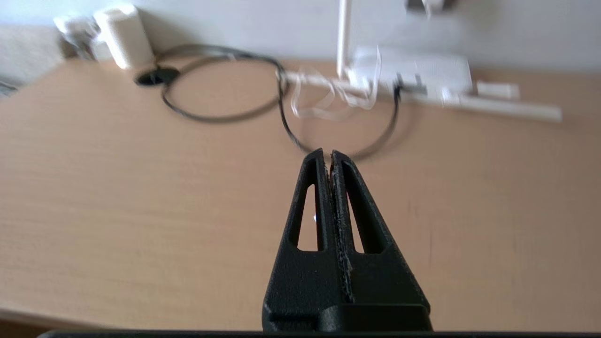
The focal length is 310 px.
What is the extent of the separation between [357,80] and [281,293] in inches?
19.79

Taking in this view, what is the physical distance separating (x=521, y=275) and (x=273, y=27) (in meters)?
0.565

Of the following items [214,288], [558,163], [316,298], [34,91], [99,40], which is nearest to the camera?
[316,298]

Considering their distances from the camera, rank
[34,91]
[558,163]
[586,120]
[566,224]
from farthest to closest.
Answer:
[34,91] → [586,120] → [558,163] → [566,224]

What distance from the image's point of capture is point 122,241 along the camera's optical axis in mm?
339

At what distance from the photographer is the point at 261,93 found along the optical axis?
21.07 inches

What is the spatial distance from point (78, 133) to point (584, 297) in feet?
2.170

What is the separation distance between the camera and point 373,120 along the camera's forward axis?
474mm

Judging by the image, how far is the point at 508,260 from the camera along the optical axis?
1.023 feet

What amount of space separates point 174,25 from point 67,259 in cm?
51.5

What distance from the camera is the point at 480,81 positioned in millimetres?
548

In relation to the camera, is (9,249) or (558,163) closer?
(9,249)

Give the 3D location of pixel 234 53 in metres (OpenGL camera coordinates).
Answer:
(-0.146, 0.252, -0.650)

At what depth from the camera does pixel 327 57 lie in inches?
24.67

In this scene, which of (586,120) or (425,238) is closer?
(425,238)

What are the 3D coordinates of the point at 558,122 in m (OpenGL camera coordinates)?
(0.385, 0.074, -0.458)

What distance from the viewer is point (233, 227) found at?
346 millimetres

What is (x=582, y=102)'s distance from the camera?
1.605 ft

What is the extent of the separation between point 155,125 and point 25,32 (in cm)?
57.4

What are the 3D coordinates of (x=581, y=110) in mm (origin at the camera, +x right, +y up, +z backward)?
(435, 95, -475)

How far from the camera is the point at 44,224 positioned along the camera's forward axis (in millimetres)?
357

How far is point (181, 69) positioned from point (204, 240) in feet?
1.317

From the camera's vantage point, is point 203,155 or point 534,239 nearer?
point 534,239
